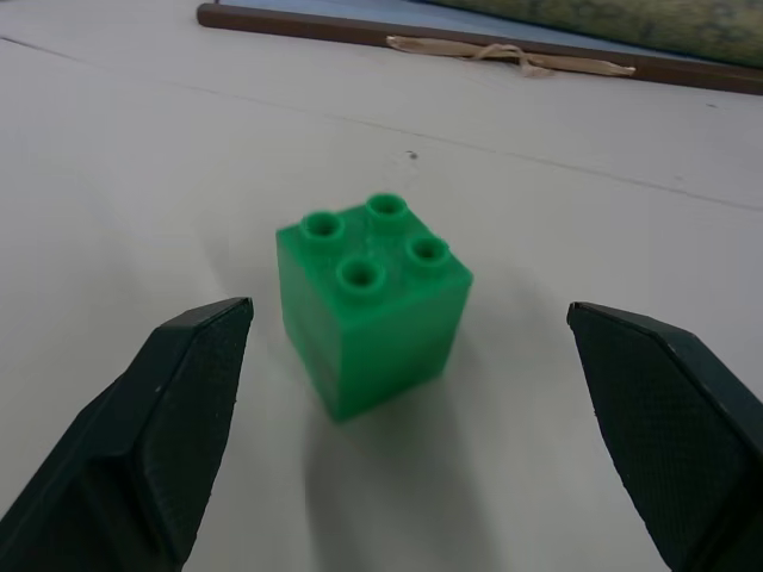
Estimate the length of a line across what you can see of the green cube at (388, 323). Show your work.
Physical span ~ 4.8 cm
Edge pixels: (333, 211), (419, 384)
Span in the image = sqrt((419 - 333)**2 + (384 - 211)**2) = 193 px
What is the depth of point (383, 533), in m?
0.10
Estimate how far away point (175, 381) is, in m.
0.07
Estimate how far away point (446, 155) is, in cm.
19.6
